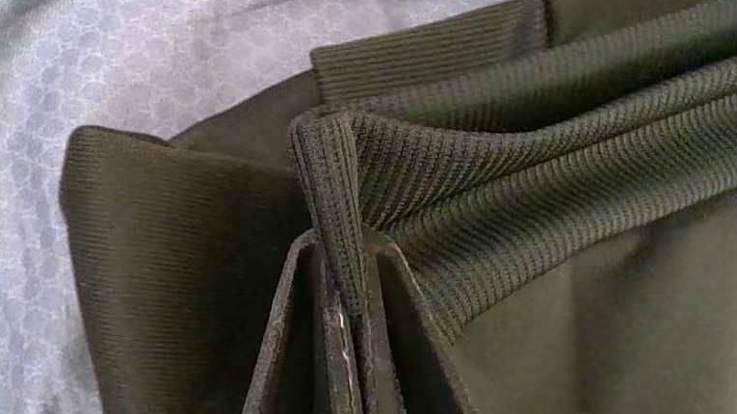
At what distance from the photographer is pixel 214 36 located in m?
0.184

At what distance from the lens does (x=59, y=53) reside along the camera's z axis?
0.164 meters

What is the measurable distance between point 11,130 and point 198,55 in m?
0.056

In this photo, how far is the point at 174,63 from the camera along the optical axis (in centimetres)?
17.7

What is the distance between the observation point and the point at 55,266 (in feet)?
0.484

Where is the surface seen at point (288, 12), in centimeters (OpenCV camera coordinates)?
(-2.5, -5.9, 19.6)

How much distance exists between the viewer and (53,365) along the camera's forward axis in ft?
0.468

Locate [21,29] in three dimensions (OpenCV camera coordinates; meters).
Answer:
(-0.093, -0.048, 0.161)

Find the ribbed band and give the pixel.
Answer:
(537, 161)

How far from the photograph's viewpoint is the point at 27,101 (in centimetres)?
15.7

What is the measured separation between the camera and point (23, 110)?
156mm

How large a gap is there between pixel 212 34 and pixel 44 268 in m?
0.083

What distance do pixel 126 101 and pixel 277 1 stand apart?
5.7 cm

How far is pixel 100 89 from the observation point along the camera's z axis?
166 millimetres
